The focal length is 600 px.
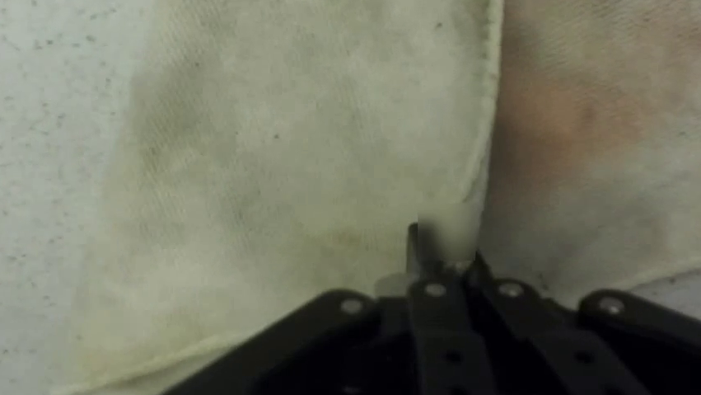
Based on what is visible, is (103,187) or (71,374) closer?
(103,187)

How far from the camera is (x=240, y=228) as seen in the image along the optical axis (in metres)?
0.223

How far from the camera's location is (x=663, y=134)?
21.1 cm

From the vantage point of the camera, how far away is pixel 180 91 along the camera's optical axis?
0.212 m

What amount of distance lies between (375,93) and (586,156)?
7.7 centimetres

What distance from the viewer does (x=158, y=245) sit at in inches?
9.10

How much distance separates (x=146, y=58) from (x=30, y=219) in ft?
0.275

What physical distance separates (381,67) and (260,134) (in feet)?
0.160

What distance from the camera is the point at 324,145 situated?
211mm

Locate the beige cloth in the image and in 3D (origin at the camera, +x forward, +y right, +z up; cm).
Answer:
(304,103), at (20.8, -1.6, 3.3)

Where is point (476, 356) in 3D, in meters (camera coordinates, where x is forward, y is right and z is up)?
(0.099, 0.020, -0.026)

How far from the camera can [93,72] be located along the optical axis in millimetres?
213

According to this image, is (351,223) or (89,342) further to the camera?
(89,342)

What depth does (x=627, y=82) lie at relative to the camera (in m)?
0.204

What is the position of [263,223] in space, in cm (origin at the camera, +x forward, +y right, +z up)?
(22.2, -3.2, -0.9)

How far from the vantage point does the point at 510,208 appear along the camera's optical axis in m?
0.221

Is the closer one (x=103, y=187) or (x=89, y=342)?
(x=103, y=187)

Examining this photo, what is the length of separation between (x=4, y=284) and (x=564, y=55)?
234 millimetres
